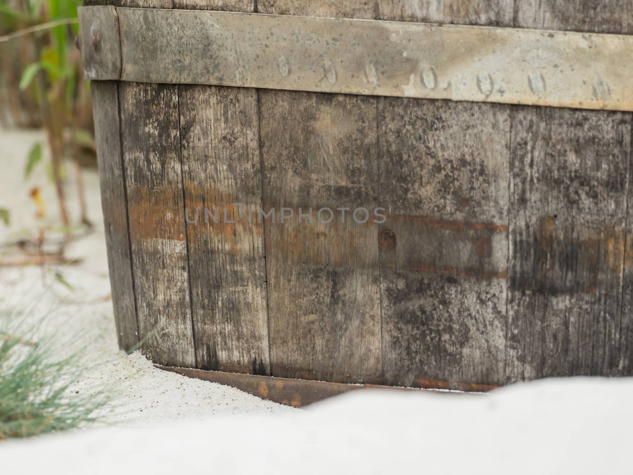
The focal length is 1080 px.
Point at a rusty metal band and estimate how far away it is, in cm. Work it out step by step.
Location: (305, 387)
Opposite edges: (154, 365), (495, 387)
Size in the image = √((495 - 154)² + (387 - 365)²) = 342 px
Physical size ≈ 24.0 cm
Distance = focal length × physical size / size in the image = 1080 × 24.0 / 342 = 75.8 cm
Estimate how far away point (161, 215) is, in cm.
76.2
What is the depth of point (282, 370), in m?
0.761
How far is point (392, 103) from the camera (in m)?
0.704
